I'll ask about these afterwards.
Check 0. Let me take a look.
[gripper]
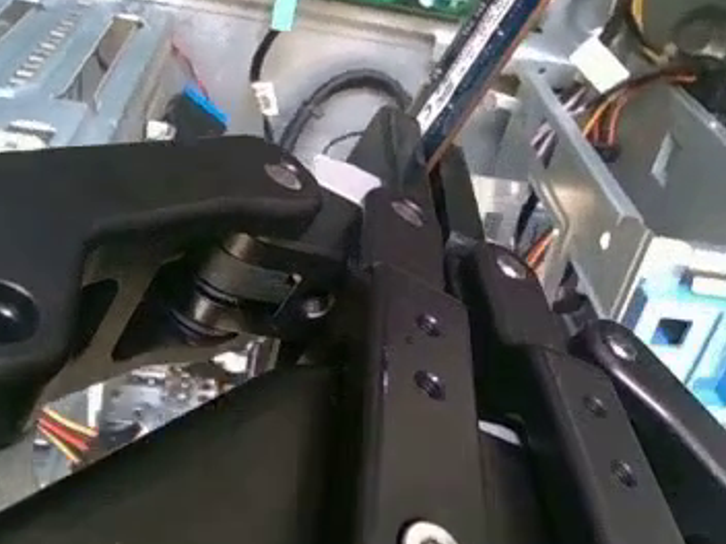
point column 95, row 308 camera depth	0.089 m
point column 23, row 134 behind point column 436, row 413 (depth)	0.124 m
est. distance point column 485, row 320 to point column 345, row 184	0.034 m
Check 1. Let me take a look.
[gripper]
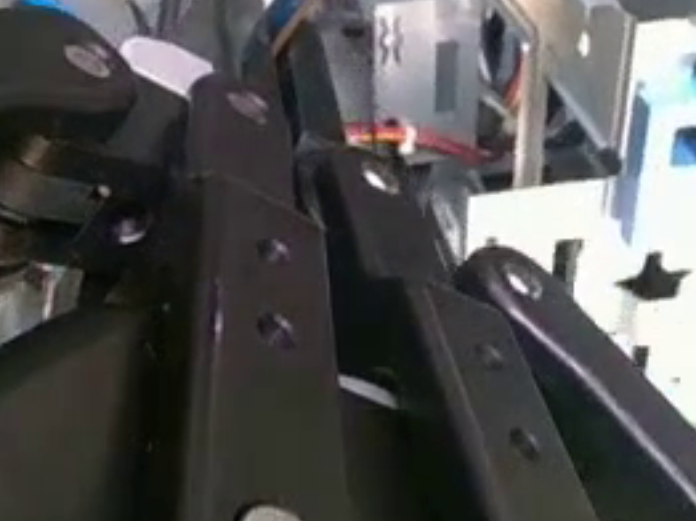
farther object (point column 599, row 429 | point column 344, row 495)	Point column 599, row 429
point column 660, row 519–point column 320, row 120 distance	0.064 m
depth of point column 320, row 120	0.140 m
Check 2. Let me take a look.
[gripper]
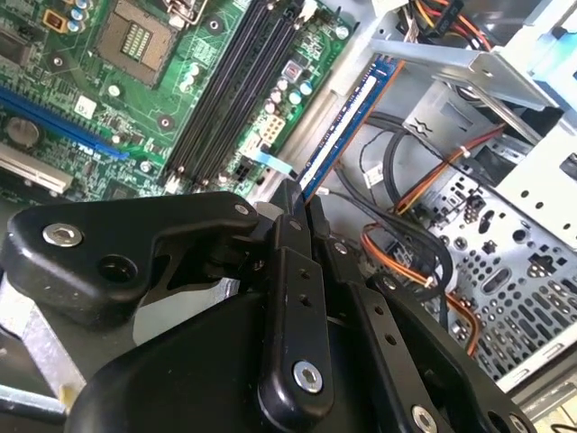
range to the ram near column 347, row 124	0.145 m
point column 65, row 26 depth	0.222 m
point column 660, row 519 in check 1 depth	0.103 m
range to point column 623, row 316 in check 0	0.234 m
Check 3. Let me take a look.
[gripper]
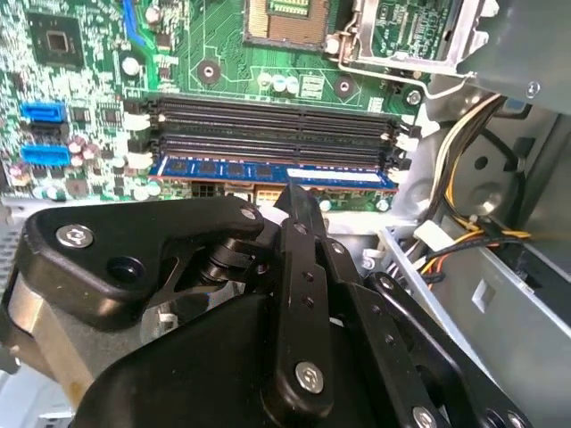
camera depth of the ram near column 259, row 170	0.195 m
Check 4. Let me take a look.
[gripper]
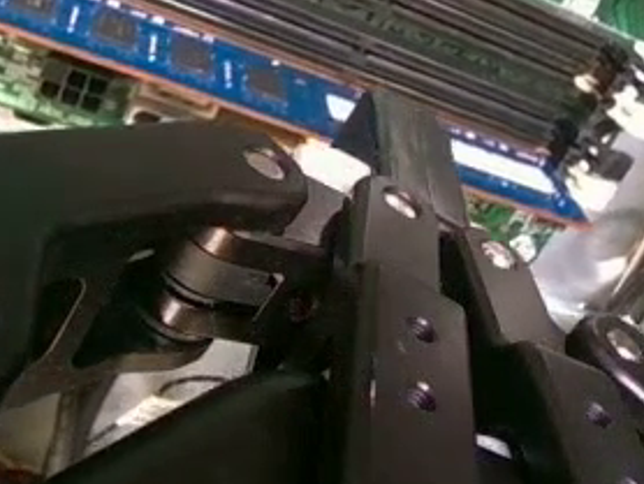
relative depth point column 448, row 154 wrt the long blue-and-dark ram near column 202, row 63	-0.026 m
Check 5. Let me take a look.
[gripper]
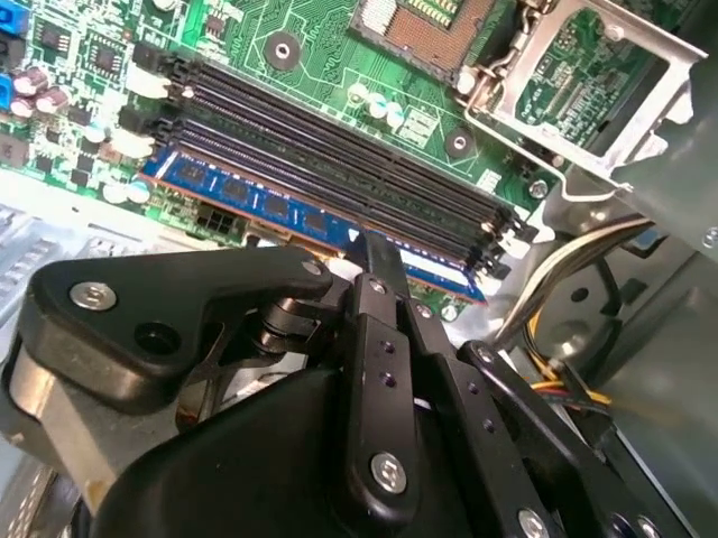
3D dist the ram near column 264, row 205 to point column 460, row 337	0.142 m
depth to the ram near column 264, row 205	0.155 m
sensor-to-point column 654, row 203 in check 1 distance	0.233 m
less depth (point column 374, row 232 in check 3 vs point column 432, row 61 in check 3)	Point column 432, row 61 in check 3
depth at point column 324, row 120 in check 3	0.206 m
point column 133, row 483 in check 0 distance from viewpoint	0.068 m
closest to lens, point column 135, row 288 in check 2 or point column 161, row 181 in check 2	Point column 135, row 288 in check 2
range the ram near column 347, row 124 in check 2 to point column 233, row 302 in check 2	0.093 m
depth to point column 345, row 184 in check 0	0.131 m
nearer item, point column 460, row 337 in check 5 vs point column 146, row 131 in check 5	Point column 146, row 131 in check 5
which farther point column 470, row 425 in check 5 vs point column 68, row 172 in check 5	Point column 68, row 172 in check 5
